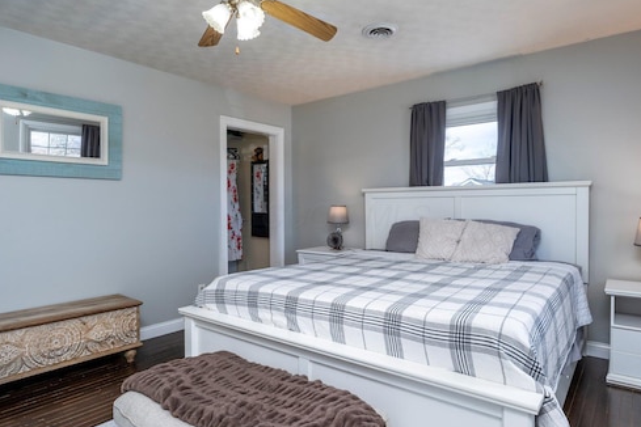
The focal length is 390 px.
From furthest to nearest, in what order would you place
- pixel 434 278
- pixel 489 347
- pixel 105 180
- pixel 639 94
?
pixel 105 180 → pixel 639 94 → pixel 434 278 → pixel 489 347

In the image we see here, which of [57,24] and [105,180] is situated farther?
[105,180]

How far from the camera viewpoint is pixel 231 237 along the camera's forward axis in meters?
5.53

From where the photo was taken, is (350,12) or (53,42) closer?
(350,12)

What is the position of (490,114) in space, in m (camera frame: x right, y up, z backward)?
(1.59, 0.92, -3.48)

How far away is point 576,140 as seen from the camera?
9.79ft

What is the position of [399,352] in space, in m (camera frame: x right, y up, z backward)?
(0.33, -0.59, -1.59)

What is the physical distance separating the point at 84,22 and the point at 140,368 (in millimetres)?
2511

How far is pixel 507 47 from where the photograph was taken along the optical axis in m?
3.06

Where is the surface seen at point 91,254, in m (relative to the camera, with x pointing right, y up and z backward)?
(-1.87, -0.34, -3.30)

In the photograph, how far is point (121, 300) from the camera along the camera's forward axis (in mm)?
3181

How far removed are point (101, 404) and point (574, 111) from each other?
3.98m

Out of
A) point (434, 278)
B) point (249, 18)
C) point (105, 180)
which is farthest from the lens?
point (105, 180)

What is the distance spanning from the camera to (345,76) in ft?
12.7

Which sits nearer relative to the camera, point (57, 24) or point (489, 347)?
point (489, 347)

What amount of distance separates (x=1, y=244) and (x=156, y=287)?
1.20m

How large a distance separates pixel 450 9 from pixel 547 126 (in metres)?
1.37

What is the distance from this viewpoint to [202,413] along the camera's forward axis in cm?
141

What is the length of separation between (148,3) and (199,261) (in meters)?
2.41

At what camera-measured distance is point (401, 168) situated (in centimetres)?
406

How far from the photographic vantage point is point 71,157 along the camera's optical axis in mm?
3186

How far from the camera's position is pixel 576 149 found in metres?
2.99

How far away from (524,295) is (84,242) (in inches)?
128
